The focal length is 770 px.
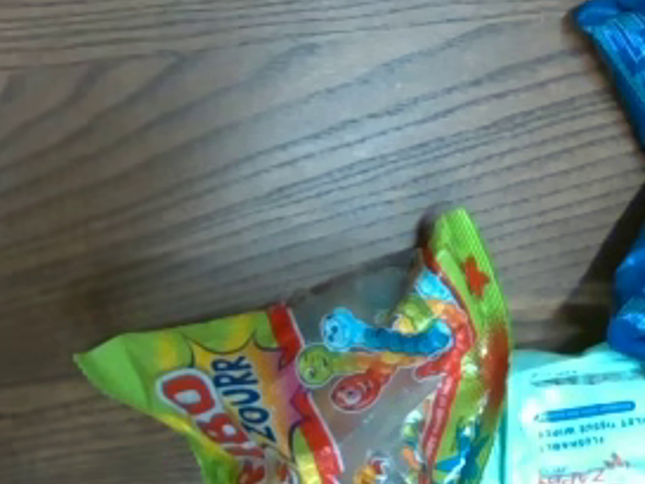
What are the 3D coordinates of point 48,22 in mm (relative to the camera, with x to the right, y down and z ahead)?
(-106, -85, 315)

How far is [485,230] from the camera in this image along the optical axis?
33.8 centimetres

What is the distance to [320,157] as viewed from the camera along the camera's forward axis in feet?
1.081

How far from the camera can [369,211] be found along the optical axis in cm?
33.3

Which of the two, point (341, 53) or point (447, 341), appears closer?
point (447, 341)

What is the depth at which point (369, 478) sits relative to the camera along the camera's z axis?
0.296 m

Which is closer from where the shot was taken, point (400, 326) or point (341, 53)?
point (400, 326)

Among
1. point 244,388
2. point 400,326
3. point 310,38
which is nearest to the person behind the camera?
point 244,388

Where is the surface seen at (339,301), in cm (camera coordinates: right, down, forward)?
(0.8, 2.5, 32.7)

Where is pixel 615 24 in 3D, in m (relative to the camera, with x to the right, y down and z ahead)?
(0.122, -0.091, 0.315)

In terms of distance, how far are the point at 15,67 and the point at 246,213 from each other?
0.105 m

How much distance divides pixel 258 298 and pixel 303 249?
28 mm

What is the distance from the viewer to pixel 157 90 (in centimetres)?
32.1

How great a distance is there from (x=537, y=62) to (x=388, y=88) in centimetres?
6.8

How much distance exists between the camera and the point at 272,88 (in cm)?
32.5

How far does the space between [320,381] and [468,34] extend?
0.162 m

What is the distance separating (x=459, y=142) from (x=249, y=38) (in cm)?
9.8

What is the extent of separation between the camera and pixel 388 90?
33.0cm

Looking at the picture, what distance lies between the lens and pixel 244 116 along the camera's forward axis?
12.80 inches

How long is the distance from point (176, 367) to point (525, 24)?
20.6 cm

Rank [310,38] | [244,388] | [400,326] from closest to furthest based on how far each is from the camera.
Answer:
[244,388] < [400,326] < [310,38]

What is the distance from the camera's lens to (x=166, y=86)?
0.321 metres

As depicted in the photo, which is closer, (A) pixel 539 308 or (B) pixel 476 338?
(B) pixel 476 338
